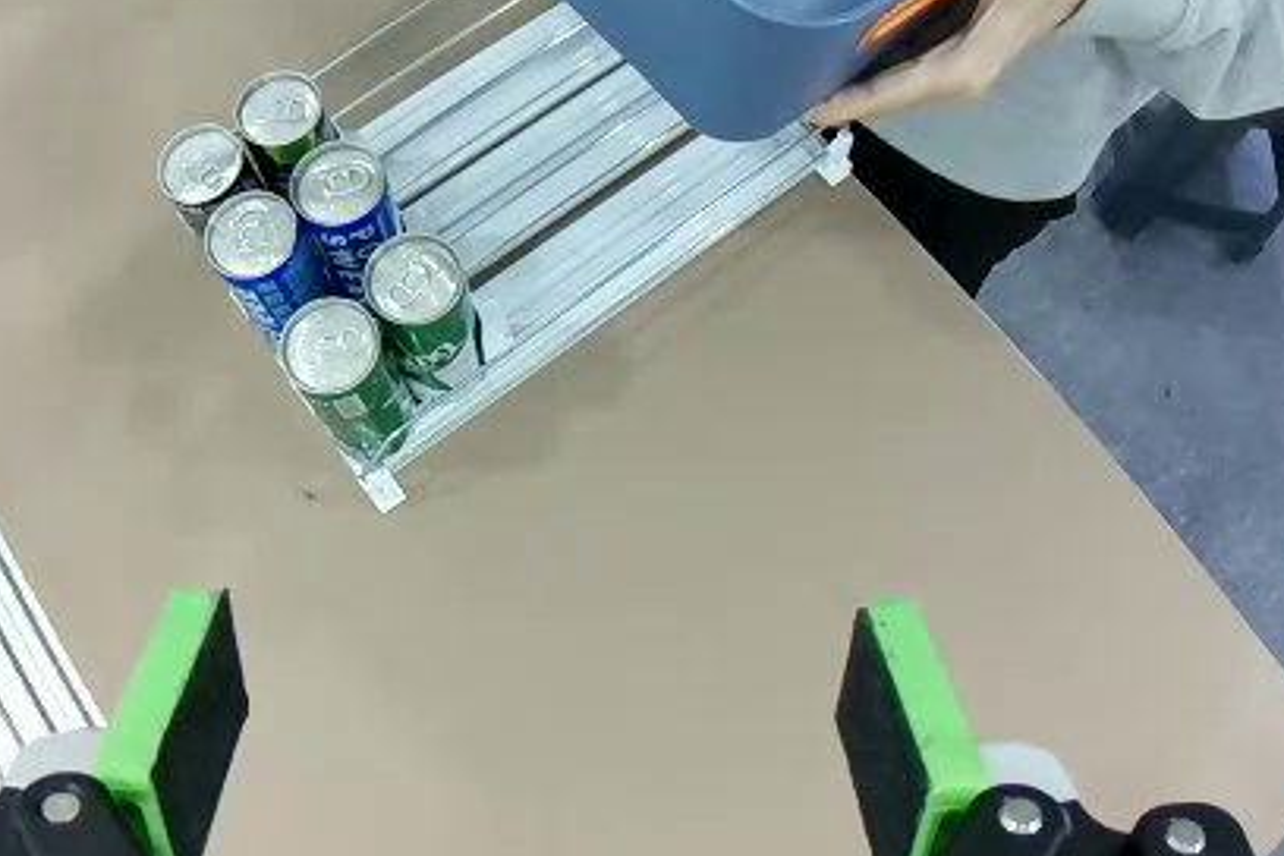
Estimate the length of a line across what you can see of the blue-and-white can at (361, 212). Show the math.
Real size ≈ 4.5 cm
Endpoints: (314, 234), (391, 199)
Size in the image = √((391 − 314)² + (234 − 199)²) = 85 px
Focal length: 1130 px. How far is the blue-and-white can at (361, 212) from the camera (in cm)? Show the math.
Depth = focal length × real size / size in the image = 1130 × 4.5 / 85 = 59.8 cm
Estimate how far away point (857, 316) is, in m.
0.70
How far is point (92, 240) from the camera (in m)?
0.75
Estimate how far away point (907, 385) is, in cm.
67.9
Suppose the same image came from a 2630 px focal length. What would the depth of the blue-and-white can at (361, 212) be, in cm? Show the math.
Depth = focal length × real size / size in the image = 2630 × 4.5 / 85 = 139.2 cm
